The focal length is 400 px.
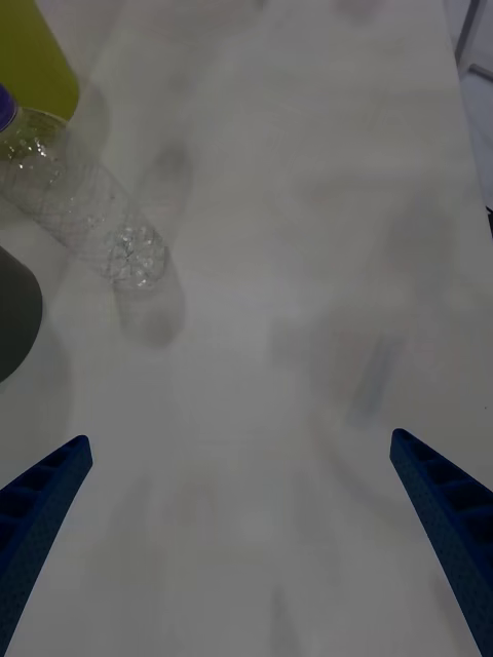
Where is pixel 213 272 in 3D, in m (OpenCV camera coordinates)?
(-0.030, -0.055, 0.383)

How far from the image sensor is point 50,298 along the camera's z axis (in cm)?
41.4

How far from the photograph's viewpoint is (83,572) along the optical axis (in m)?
0.33

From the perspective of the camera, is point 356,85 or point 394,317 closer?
point 394,317

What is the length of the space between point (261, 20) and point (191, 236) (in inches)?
11.31

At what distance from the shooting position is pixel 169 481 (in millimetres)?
334

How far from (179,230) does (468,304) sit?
0.27 metres

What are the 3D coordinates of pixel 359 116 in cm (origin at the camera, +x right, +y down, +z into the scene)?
(11.5, -21.4, 40.0)

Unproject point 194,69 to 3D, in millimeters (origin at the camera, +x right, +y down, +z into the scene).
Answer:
(-59, -304, 466)

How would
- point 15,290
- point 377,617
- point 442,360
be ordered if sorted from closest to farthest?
point 377,617 → point 442,360 → point 15,290

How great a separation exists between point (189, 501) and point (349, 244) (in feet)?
0.85

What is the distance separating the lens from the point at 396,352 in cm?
32.6

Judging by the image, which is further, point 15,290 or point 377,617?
point 15,290

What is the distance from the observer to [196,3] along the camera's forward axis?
1.633 ft

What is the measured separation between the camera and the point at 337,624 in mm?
281

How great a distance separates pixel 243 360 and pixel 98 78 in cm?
41.0

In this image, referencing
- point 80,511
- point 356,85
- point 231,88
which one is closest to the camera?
point 80,511

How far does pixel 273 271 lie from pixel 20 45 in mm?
343

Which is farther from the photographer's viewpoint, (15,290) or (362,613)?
(15,290)

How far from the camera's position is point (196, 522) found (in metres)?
0.32

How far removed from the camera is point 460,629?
26.6cm

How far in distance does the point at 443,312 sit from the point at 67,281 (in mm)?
358

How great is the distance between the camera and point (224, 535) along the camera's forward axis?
0.31m
